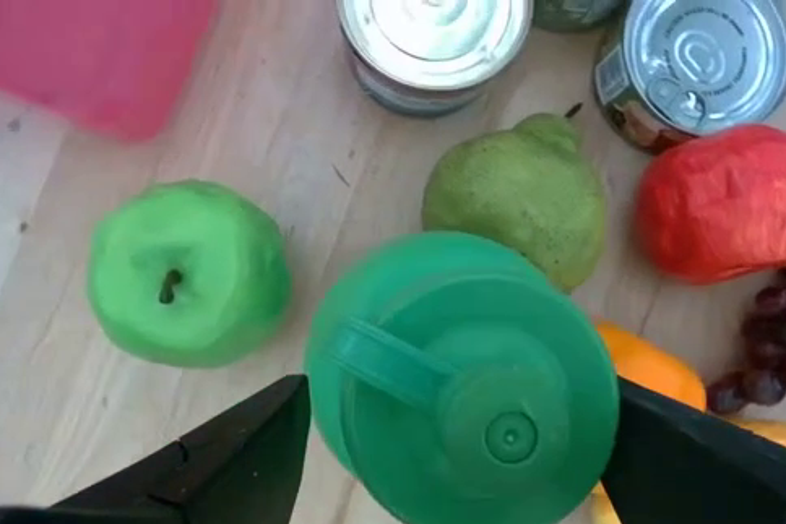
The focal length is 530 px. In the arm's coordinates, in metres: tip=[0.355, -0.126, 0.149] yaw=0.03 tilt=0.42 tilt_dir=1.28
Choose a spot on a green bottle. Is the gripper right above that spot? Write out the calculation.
Green bottle: pixel (463, 382)
Spot straight below the gripper: (442, 390)
Gap right in the picture ≈ -0.004 m
Gap up in the picture ≈ 0.005 m
Picture right, in the arm's axes = (cos(yaw), sin(yaw)) = (cos(0.03), sin(0.03)) = (1.000, 0.030)
Picture up, in the arm's axes = (-sin(yaw), cos(yaw)) = (-0.030, 1.000)
Move = gap right × picture right + gap up × picture up = -0.004 × (1.000, 0.030) + 0.005 × (-0.030, 1.000) = (-0.004, 0.005) m
Goal = tip + move = (0.355, -0.126) + (-0.004, 0.005) = (0.351, -0.121) m
Length of the move = √((-0.004)² + 0.005²) = 0.006 m
Lined up (within 0.02 m)? 0.006 < 0.02, so yes
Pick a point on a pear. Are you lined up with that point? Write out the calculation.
Pear: pixel (515, 185)
Spot straight below the gripper: (442, 390)
Gap right in the picture ≈ 0.047 m
Gap up in the picture ≈ 0.066 m
Picture right, in the arm's axes = (cos(yaw), sin(yaw)) = (cos(0.03), sin(0.03)) = (1.000, 0.030)
Picture up, in the arm's axes = (-sin(yaw), cos(yaw)) = (-0.030, 1.000)
Move = gap right × picture right + gap up × picture up = 0.047 × (1.000, 0.030) + 0.066 × (-0.030, 1.000) = (0.045, 0.067) m
Goal = tip + move = (0.355, -0.126) + (0.045, 0.067) = (0.400, -0.059) m
Length of the move = √(0.045² + 0.067²) = 0.081 m
Lined up (within 0.02 m)? 0.081 ≥ 0.02, so no
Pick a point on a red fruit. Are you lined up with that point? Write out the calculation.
Red fruit: pixel (729, 205)
Spot straight below the gripper: (442, 390)
Gap right in the picture ≈ 0.137 m
Gap up in the picture ≈ 0.061 m
Picture right, in the arm's axes = (cos(yaw), sin(yaw)) = (cos(0.03), sin(0.03)) = (1.000, 0.030)
Picture up, in the arm's axes = (-sin(yaw), cos(yaw)) = (-0.030, 1.000)
Move = gap right × picture right + gap up × picture up = 0.137 × (1.000, 0.030) + 0.061 × (-0.030, 1.000) = (0.135, 0.065) m
Goal = tip + move = (0.355, -0.126) + (0.135, 0.065) = (0.490, -0.061) m
Length of the move = √(0.135² + 0.065²) = 0.150 m
Lined up (within 0.02 m)? 0.150 ≥ 0.02, so no
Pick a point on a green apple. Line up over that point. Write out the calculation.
Green apple: pixel (187, 292)
Spot straight below the gripper: (442, 390)
Gap right in the picture ≈ -0.073 m
Gap up in the picture ≈ 0.025 m
Picture right, in the arm's axes = (cos(yaw), sin(yaw)) = (cos(0.03), sin(0.03)) = (1.000, 0.030)
Picture up, in the arm's axes = (-sin(yaw), cos(yaw)) = (-0.030, 1.000)
Move = gap right × picture right + gap up × picture up = -0.073 × (1.000, 0.030) + 0.025 × (-0.030, 1.000) = (-0.074, 0.023) m
Goal = tip + move = (0.355, -0.126) + (-0.074, 0.023) = (0.281, -0.103) m
Length of the move = √((-0.074)² + 0.023²) = 0.077 m
Lined up to begin with (within 0.02 m)? 0.077 ≥ 0.02, so no
